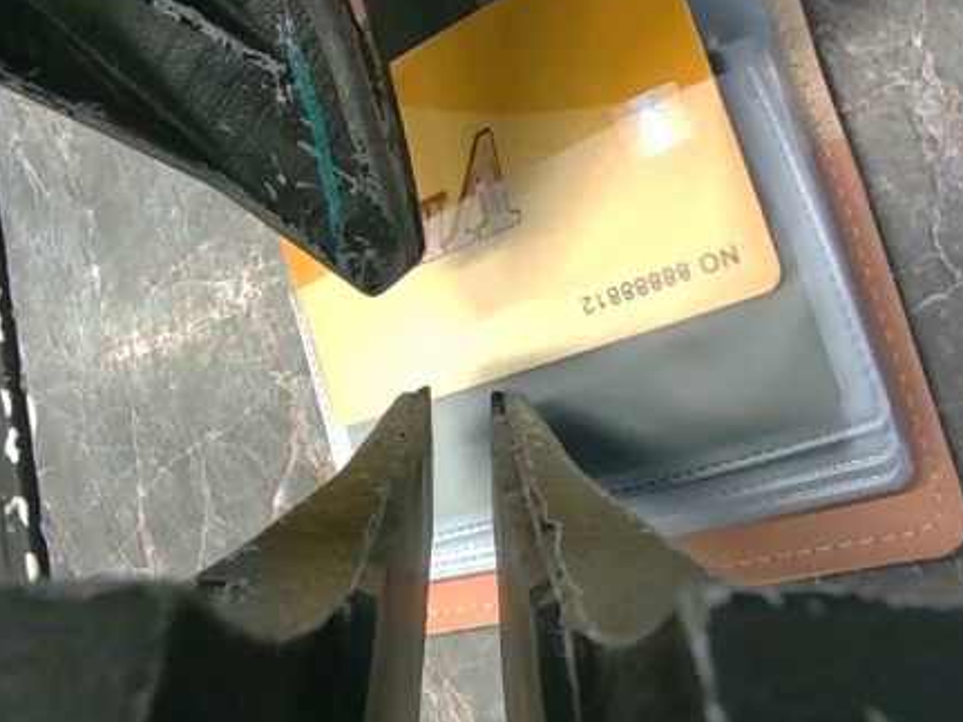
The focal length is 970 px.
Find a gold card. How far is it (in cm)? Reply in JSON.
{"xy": [597, 238], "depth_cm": 14.3}
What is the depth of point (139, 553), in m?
0.227
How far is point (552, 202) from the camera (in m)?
0.146
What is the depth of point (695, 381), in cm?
13.8
